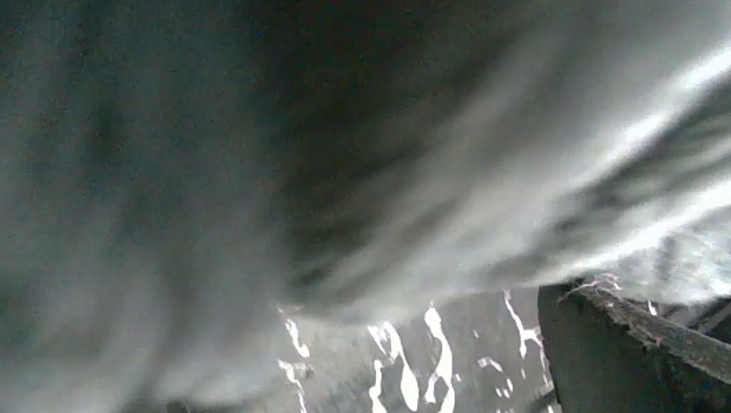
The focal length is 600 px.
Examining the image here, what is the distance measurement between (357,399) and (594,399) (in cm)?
10.9

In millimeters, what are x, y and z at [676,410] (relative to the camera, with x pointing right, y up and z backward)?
(44, -29, -83)

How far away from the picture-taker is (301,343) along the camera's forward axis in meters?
0.196

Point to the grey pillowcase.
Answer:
(42, 148)

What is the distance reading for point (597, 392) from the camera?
110mm

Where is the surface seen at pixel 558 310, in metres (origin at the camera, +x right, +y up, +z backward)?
(0.044, -0.023, -0.134)

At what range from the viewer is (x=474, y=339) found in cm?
23.7

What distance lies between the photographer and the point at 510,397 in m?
0.249

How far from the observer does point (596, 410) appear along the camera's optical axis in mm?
112

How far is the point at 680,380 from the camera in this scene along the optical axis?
82 mm

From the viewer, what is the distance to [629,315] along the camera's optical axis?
0.359 feet

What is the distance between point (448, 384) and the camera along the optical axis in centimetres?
23.0
